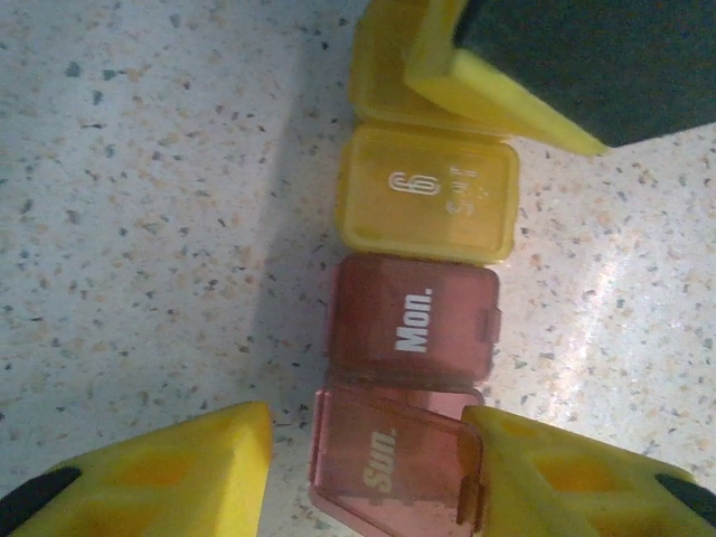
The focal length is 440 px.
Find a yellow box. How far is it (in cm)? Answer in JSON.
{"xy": [426, 195], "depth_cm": 9.9}
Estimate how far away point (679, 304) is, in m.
0.132
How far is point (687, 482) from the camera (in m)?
0.062
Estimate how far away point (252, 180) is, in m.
0.118
